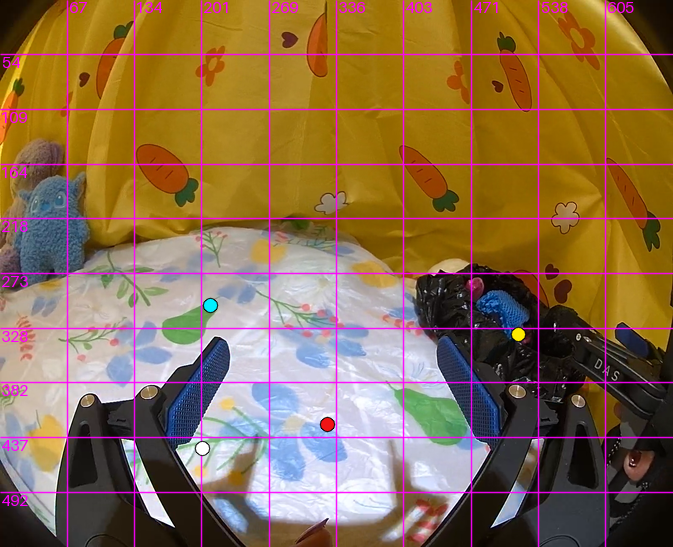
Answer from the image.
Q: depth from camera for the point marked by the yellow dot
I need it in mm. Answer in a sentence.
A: It's 240mm away.
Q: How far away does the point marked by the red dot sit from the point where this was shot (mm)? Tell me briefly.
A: 190mm.
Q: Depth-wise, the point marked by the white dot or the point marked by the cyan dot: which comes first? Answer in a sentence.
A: The point marked by the white dot is the nearer one.
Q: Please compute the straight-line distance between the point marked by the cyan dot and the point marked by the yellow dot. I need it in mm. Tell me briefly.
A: Roughly 391mm in a straight line.
